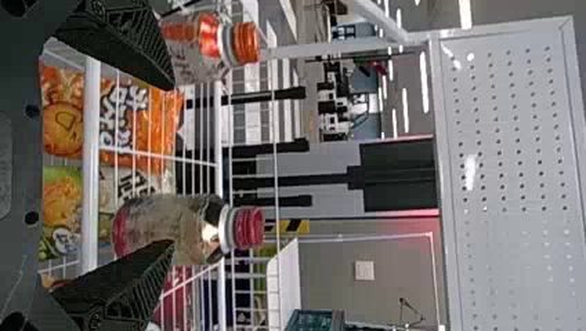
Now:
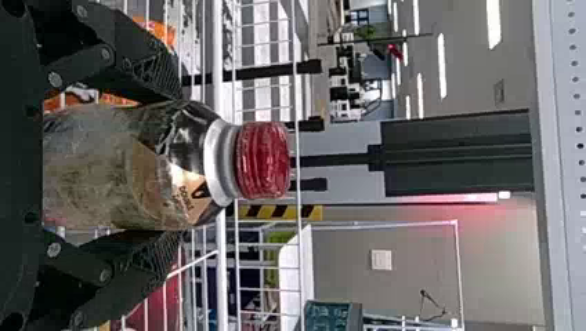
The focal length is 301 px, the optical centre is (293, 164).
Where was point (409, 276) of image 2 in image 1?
[390, 285]
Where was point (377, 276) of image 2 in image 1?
[361, 285]
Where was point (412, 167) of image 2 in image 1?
[387, 186]
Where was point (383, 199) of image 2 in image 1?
[363, 214]
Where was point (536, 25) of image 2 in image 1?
[438, 108]
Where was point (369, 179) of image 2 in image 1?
[350, 197]
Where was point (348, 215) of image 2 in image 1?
[333, 228]
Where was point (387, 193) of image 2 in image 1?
[366, 209]
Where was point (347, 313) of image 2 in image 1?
[331, 320]
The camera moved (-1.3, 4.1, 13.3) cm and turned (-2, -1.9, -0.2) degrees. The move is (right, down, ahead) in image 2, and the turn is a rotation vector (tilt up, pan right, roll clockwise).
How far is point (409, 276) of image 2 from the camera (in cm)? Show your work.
In image 1: (390, 285)
Lens distortion: small
Without the rotation = (390, 285) rotated by (2, 1.9, 0.2) degrees = (399, 275)
Shift in x = 399 - 409 = -10 px
Pixels from centre = 399 - 293 = 106 px
Depth = (focal length × move right - pixels from centre × move ahead) / shift = (301 × (-1.3) - 106 × 13.3) / (-10) = (-391.3 - 1409.8) / (-10) = -1801.1 / (-10) = 180.1 cm
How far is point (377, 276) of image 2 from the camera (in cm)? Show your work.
In image 1: (361, 285)
Lens distortion: small
Without the rotation = (361, 285) rotated by (2, 1.9, 0.2) degrees = (370, 274)
Shift in x = 370 - 377 = -7 px, too small to triangulate
Estimated depth ≈ 189.1 cm
